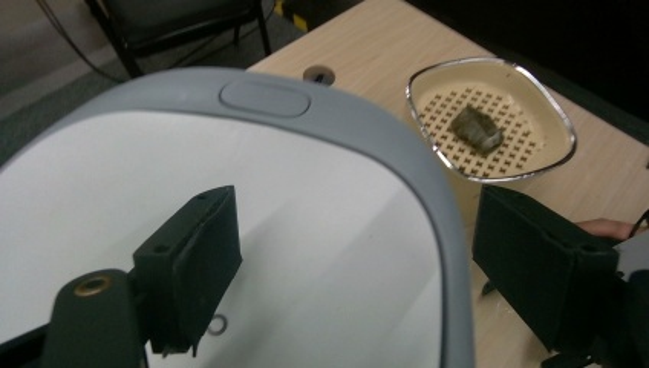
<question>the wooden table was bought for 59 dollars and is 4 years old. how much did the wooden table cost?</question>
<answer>the wooden table cost 59 dollars.</answer>
<question>For this image, determine the depth of the point at (435, 253).</question>
<answer>12.1 cm</answer>
<question>Depth to the point at (291, 216), please.</question>
<answer>12.9 cm</answer>
<question>i need the depth for the grey-rimmed lid seen at (305, 193)</question>
<answer>13.2 cm</answer>
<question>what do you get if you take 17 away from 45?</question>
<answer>you get 28</answer>
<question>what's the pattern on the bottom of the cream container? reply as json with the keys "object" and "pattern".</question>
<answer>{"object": "cream container", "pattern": "rows of small holes"}</answer>
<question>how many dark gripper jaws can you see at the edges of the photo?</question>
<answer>there are two gripper jaws.</answer>
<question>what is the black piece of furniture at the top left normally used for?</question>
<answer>it's normally used for sitting on.</answer>
<question>Say the depth of the point at (282, 290).</question>
<answer>12.1 cm</answer>
